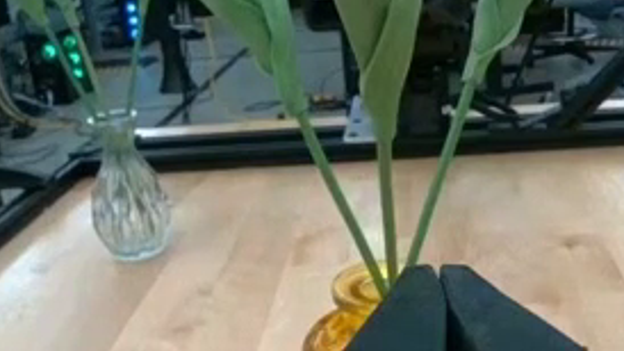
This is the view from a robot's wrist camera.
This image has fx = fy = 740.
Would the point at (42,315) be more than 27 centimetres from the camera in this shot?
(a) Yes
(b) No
(a)
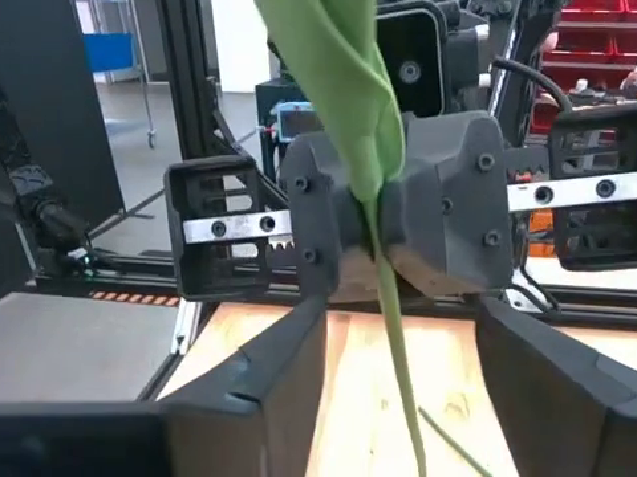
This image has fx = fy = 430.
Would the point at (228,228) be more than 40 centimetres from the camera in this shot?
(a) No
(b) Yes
(a)
